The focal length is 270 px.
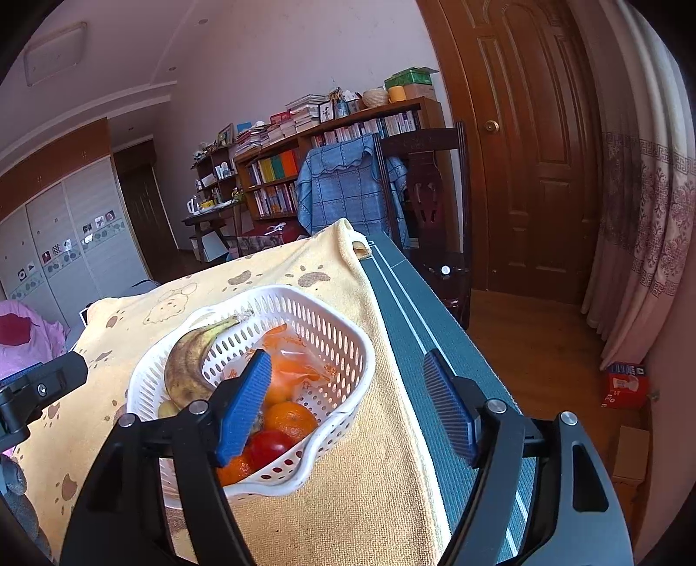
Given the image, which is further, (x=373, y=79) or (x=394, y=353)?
(x=373, y=79)

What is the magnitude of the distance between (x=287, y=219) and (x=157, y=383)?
6.056ft

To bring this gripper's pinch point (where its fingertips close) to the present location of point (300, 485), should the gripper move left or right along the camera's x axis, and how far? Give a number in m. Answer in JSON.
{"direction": "left", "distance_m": 0.018}

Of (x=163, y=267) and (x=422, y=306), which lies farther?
(x=163, y=267)

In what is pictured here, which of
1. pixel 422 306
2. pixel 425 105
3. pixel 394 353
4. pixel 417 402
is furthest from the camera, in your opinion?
pixel 425 105

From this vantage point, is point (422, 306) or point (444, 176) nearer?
point (422, 306)

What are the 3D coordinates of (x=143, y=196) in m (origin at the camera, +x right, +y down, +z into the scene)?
(-4.020, -1.770, 4.005)

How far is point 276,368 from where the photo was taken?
0.582 ft

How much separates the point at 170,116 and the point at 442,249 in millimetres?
4238

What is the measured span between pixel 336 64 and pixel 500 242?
4.619ft

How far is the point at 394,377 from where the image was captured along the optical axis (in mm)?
201

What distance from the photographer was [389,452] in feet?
0.488

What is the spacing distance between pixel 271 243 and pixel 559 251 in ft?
5.401

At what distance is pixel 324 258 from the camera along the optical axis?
412 millimetres

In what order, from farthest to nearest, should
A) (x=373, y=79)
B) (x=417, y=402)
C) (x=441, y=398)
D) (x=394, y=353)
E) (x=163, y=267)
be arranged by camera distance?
(x=163, y=267)
(x=373, y=79)
(x=394, y=353)
(x=417, y=402)
(x=441, y=398)

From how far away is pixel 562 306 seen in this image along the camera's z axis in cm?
109.7

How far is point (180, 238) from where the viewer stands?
173.32 inches

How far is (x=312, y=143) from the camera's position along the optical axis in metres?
1.464

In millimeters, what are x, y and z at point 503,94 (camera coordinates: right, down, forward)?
(751, -901, 851)

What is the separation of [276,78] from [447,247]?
1703 mm

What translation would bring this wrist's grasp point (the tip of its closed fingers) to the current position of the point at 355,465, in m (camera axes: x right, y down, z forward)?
(0.006, 0.080, 0.017)

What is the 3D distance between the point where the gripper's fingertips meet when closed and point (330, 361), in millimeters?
67

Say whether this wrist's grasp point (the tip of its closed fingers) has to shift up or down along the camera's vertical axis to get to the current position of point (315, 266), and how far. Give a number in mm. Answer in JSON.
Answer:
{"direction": "up", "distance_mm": 65}

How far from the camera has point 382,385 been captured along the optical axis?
0.199 metres

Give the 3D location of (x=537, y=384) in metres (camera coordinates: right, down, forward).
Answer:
(0.754, 0.388, 0.793)

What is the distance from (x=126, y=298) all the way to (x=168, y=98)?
4.162m

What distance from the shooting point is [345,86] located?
4.096ft
